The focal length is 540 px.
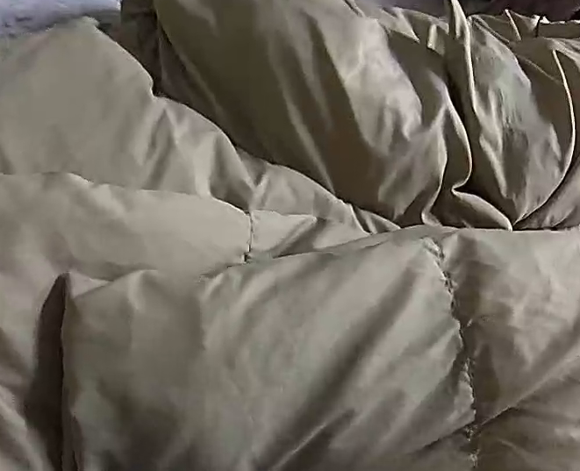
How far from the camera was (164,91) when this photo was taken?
0.157m

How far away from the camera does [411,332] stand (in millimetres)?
116

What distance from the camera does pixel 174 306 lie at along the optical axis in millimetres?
104

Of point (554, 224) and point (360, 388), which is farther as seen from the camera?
point (554, 224)

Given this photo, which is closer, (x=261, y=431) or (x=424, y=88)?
(x=261, y=431)

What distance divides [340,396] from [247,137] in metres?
0.080

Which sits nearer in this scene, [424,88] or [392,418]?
[392,418]

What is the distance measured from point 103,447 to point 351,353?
5.3 cm

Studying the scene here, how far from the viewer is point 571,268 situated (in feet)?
0.438

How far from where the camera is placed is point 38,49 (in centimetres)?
13.9

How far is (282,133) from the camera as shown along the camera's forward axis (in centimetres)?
15.3

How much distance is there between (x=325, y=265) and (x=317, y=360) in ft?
0.074

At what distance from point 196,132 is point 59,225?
0.154ft

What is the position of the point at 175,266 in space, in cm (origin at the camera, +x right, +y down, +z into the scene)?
(-2.5, 0.6, 11.4)

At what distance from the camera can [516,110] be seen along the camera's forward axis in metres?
0.179

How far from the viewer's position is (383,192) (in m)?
0.155

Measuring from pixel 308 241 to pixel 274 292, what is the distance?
0.091 ft

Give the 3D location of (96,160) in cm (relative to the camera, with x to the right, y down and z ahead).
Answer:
(-4.5, -1.9, 12.2)

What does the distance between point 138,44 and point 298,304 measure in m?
0.100

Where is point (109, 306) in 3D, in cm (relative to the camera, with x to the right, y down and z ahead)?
(-3.5, 1.3, 10.1)

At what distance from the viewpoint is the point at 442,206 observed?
0.162 m
